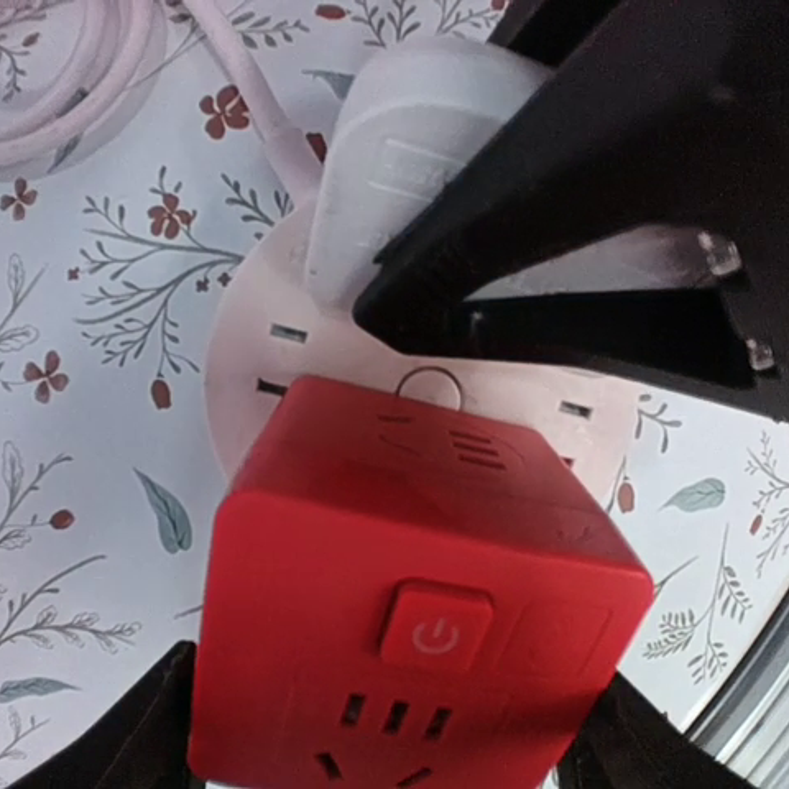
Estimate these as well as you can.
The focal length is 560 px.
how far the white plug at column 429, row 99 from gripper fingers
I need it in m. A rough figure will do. About 0.09 metres straight-line.
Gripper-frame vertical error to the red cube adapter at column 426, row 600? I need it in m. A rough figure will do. Shift 0.04 metres up to line up.
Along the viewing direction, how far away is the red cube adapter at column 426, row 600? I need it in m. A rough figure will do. Roughly 0.06 metres from the viewpoint.
